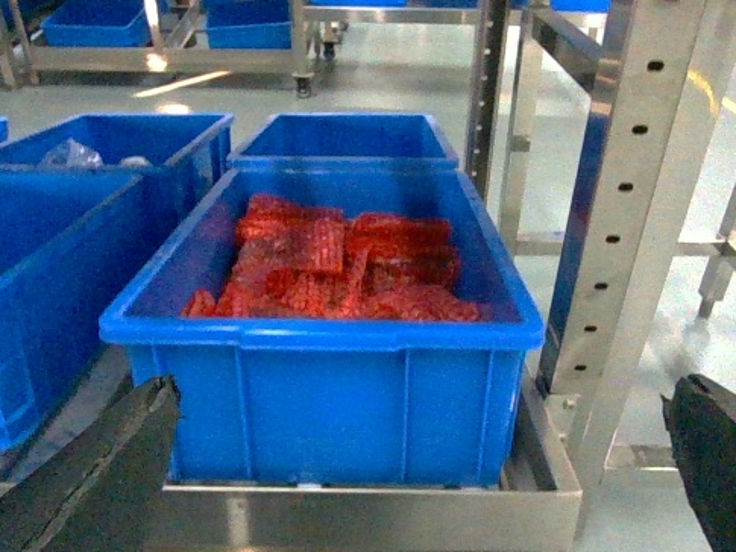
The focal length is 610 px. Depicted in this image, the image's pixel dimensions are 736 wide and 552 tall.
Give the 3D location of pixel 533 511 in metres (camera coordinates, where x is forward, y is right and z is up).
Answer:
(0.521, 0.139, -0.200)

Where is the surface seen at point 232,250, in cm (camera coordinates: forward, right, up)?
(82.3, -18.3, 3.4)

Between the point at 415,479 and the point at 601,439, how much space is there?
0.927ft

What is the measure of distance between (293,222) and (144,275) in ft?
1.077

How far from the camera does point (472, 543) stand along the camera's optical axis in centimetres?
53.8

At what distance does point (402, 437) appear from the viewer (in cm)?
51.8

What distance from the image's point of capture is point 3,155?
40.37 inches

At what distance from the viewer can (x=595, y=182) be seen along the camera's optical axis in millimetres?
501

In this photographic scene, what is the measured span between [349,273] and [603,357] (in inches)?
12.29

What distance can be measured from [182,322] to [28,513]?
0.416 meters

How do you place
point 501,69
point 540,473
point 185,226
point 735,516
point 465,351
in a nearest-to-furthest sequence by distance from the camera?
point 735,516
point 465,351
point 540,473
point 185,226
point 501,69

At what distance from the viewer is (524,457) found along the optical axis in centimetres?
60.6

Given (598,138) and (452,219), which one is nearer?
(598,138)

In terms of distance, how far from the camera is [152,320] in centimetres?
46.9

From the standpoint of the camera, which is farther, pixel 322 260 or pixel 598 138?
pixel 322 260

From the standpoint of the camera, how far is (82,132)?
128.4 cm

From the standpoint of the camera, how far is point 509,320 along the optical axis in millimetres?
525

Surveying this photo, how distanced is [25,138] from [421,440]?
965mm

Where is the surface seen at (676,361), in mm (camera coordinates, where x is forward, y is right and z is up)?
(1213, 609, -170)

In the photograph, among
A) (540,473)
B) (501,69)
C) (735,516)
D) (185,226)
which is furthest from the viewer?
(501,69)

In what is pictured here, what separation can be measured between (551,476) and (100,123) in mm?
1174

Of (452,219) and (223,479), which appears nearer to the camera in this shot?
(223,479)

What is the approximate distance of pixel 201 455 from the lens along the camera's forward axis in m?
0.534
